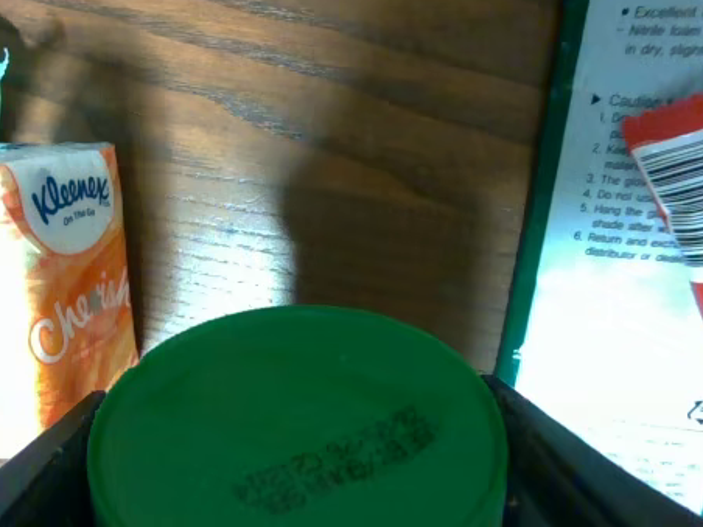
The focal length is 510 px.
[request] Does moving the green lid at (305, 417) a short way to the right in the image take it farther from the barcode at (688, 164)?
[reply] no
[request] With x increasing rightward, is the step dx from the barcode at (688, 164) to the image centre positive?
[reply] no
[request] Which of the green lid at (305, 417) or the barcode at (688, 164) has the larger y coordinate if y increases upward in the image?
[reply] the barcode
